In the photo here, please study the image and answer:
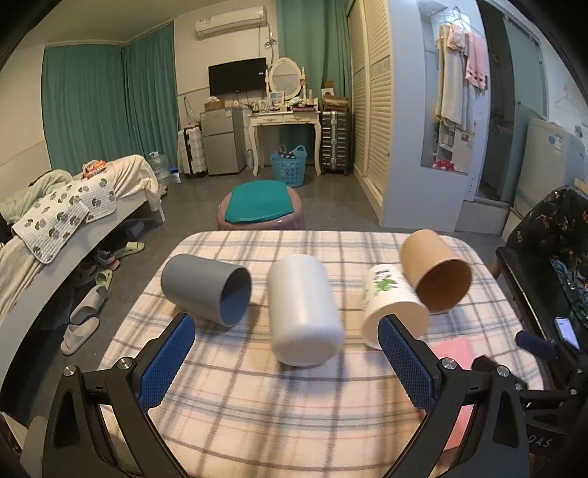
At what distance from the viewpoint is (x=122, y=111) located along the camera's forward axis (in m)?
2.264

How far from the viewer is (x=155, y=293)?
300 mm

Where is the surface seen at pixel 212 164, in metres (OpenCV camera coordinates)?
(-0.873, -1.047, 2.486)

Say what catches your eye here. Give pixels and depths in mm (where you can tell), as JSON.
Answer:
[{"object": "brown paper cup", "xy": [436, 275], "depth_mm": 276}, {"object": "plaid tablecloth", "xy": [257, 398], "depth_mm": 181}, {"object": "phone", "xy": [568, 332]}, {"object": "dark chair", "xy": [547, 266]}, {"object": "bed", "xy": [62, 220]}, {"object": "white printed cup", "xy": [389, 305], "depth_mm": 183}]

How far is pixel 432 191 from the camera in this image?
3.880 ft

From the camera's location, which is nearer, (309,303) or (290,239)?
(309,303)

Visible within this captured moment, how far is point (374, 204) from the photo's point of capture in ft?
5.230

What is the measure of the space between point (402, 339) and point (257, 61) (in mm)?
2944

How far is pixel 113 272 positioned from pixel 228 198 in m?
1.065

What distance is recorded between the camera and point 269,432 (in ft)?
0.496

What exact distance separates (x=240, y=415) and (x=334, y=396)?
8.9 cm

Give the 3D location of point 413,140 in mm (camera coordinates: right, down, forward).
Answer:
(730, -635, 1028)

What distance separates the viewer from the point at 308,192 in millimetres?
1942

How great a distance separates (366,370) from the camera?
0.642ft

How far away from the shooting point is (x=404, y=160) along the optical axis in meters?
1.113

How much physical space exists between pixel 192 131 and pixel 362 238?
8.557ft

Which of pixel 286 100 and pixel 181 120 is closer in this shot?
pixel 286 100

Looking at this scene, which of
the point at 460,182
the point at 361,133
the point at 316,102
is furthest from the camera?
the point at 316,102
